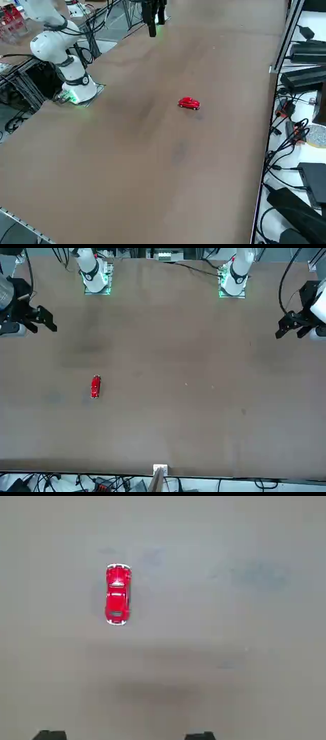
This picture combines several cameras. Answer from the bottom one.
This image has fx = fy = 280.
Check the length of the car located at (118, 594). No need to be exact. 116 mm.
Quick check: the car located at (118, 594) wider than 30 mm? Yes.
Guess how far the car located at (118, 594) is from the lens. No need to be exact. 510 mm.
